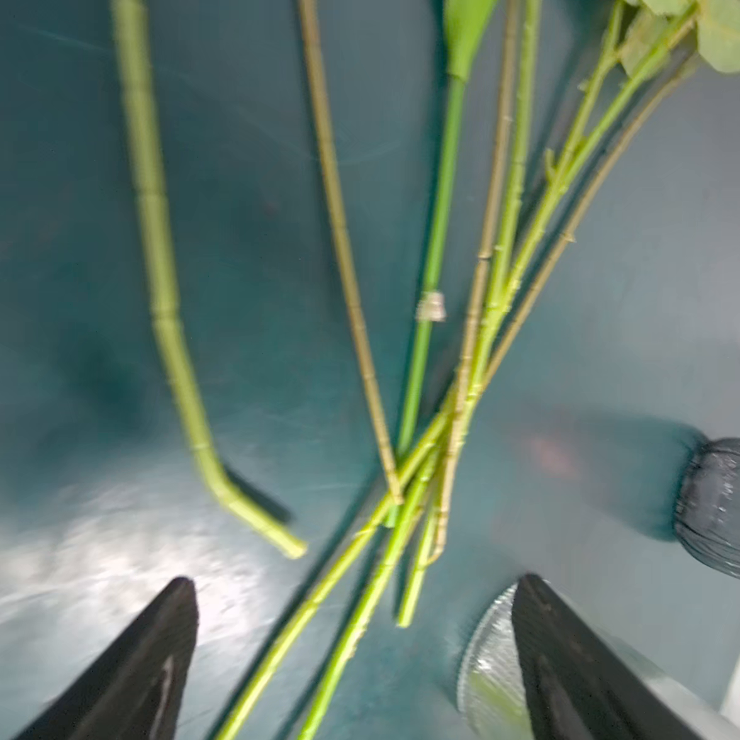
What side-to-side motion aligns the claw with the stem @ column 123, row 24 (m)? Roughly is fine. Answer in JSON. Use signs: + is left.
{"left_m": 0.06}
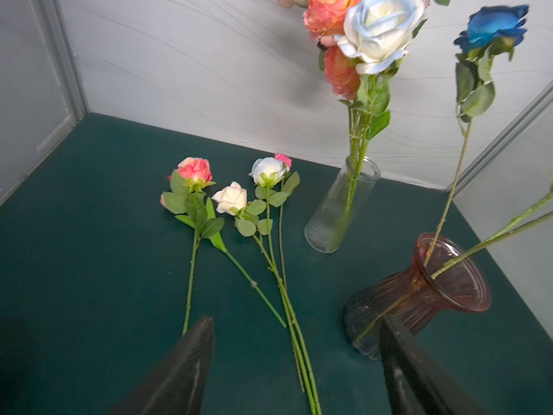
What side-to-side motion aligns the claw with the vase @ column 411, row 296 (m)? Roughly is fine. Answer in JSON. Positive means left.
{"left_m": -0.15}
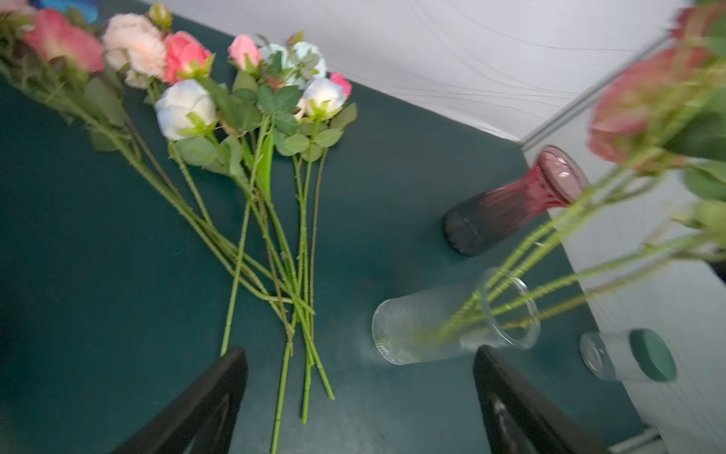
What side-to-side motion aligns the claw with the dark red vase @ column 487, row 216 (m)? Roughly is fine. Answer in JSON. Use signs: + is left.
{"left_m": -0.22}
